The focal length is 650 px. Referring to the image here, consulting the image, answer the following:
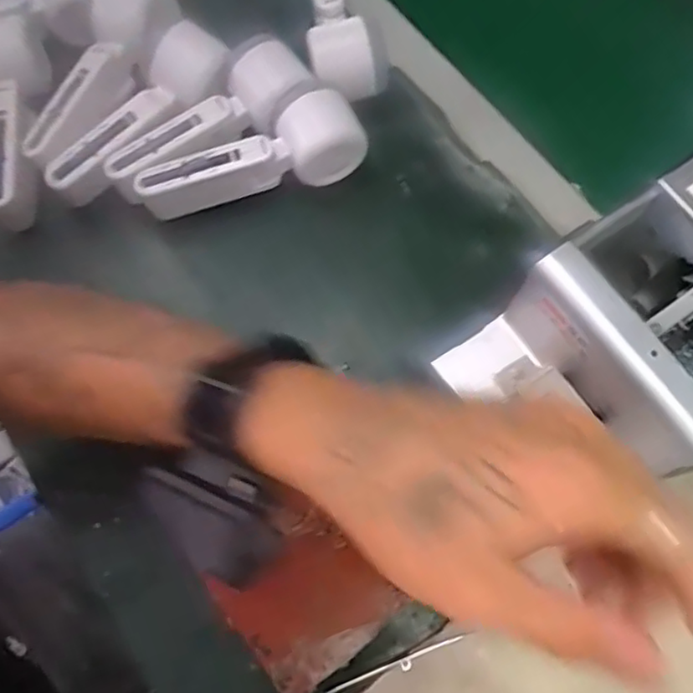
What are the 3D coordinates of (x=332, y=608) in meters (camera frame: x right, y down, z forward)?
(-0.008, 0.149, 0.367)

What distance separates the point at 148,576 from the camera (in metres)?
0.408

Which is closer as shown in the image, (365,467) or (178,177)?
(365,467)

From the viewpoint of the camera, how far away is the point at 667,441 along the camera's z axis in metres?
0.346

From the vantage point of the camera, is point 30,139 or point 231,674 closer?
point 231,674

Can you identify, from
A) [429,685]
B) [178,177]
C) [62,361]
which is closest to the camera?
[62,361]

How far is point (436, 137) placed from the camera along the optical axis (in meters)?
0.492

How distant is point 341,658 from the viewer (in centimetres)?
35.8

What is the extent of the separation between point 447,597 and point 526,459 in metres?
0.057

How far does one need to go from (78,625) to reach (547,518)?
43.4 centimetres

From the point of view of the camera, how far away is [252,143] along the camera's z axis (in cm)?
46.1

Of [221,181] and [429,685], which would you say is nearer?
[429,685]

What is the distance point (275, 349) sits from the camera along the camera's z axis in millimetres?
275

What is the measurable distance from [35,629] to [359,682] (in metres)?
0.270

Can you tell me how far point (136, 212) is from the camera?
1.592ft

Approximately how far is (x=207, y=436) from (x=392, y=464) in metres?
0.080

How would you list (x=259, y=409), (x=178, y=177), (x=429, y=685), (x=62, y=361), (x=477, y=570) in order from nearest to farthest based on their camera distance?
(x=477, y=570), (x=259, y=409), (x=62, y=361), (x=429, y=685), (x=178, y=177)

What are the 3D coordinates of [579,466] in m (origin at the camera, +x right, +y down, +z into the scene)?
(0.074, 0.038, 0.205)

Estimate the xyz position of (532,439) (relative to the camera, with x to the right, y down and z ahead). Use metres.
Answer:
(0.061, 0.030, 0.211)

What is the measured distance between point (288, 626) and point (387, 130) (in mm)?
357

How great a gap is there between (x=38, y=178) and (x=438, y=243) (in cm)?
29.8

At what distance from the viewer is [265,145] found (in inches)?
18.22

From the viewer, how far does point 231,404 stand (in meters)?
0.252
